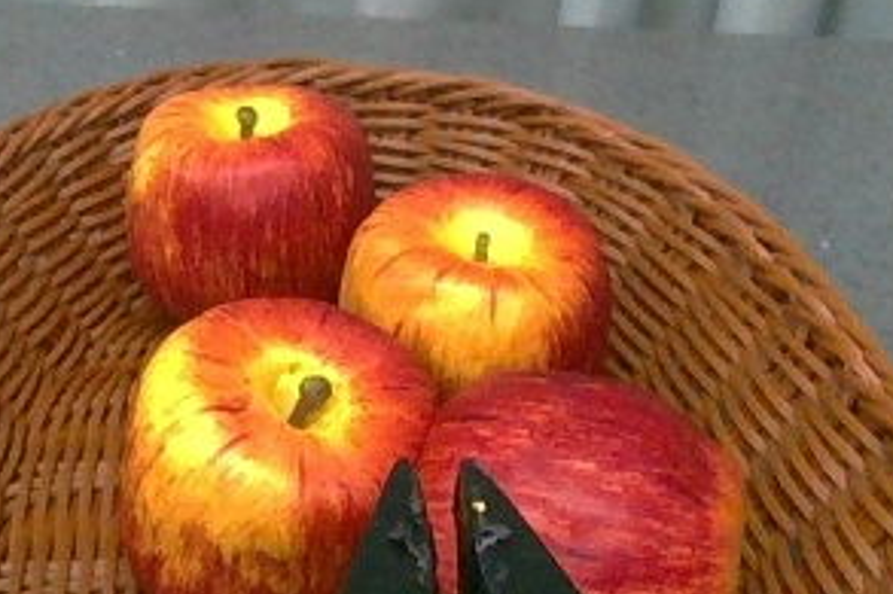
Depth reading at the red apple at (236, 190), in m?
0.309
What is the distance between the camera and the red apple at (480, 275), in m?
0.276
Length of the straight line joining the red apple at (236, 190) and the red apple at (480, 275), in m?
0.069
